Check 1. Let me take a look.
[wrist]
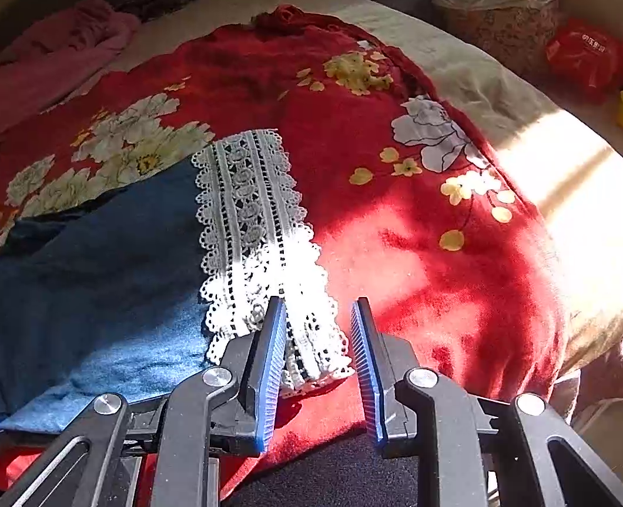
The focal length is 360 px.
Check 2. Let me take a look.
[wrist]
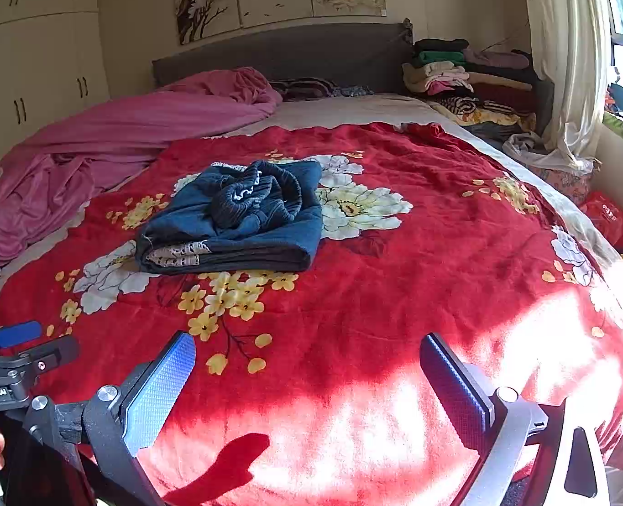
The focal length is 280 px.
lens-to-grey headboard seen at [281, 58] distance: 174.6 centimetres
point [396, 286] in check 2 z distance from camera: 22.0 centimetres
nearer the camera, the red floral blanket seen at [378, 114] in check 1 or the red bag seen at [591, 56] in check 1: The red floral blanket
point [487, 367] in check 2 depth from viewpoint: 14.6 centimetres
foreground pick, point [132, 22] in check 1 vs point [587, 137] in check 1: Point [587, 137] in check 1
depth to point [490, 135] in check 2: 131.4 centimetres
